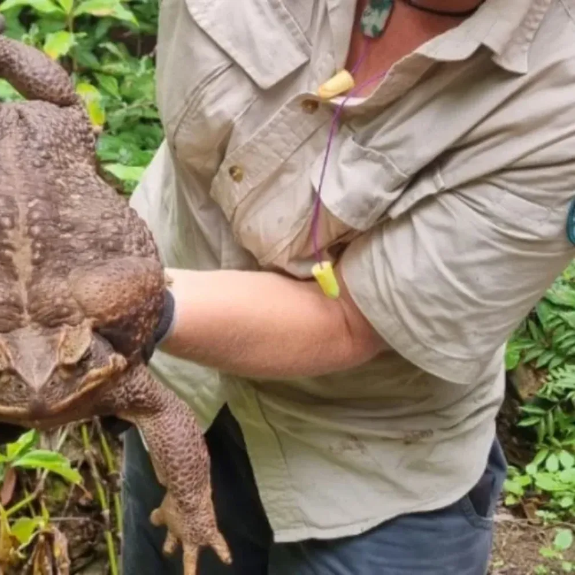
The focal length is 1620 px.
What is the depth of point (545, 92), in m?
1.33
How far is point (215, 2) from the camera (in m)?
1.47
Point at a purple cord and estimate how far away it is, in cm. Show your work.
Location: (328, 146)
Edge pixels: (314, 257), (366, 38)
Size in pixels = √((366 - 314)² + (257 - 38)²) = 225 px
Real size ≈ 20.0 cm
Distance = focal length × real size / size in pixels = 1620 × 20.0 / 225 = 144.0 cm
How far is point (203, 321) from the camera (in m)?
1.41
